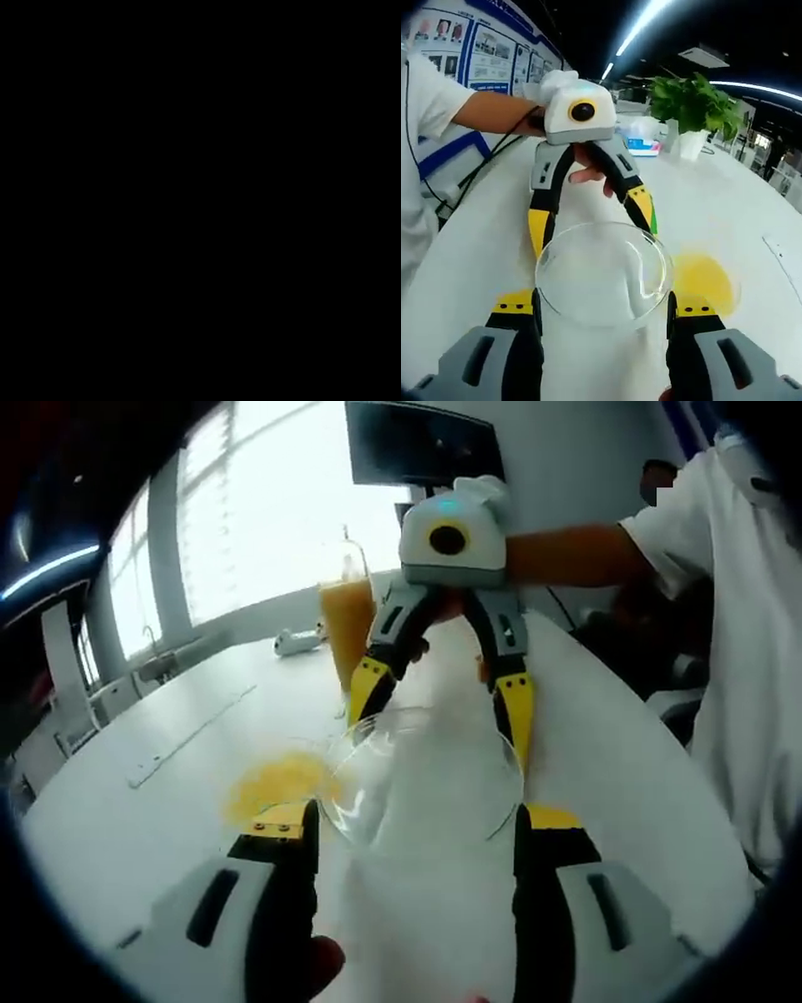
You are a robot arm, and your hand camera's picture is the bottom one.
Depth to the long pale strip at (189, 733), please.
0.302m, roughly.
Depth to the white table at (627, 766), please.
0.146m, roughly.
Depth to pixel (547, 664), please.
0.334m, roughly.
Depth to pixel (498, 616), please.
0.181m, roughly.
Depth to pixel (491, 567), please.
0.170m, roughly.
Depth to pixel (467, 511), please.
0.147m, roughly.
